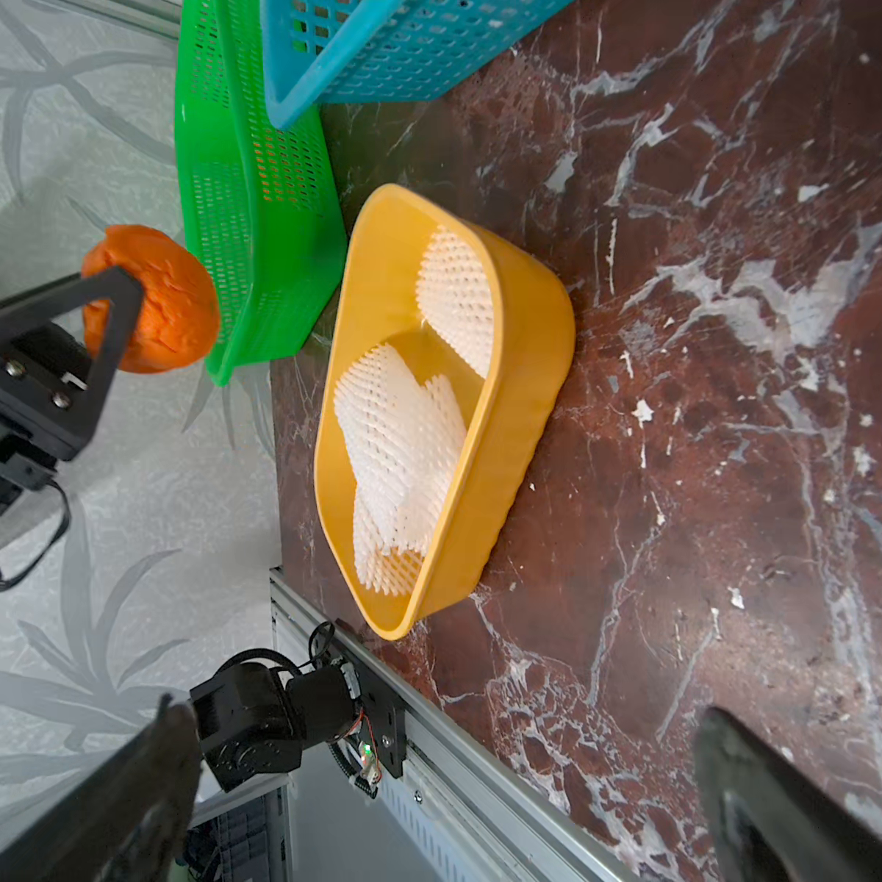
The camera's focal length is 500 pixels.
Moving straight along its axis, the tool tip reaches the level of the yellow oval plastic tray at 524,427 after 17.1cm.
The end effector points straight at the bare wrinkled orange at 176,321 after shifting 13.7cm to the left and 2.7cm up.
In the left-right direction, the yellow oval plastic tray at 524,427 is displaced from the claw by 4.1cm to the right.
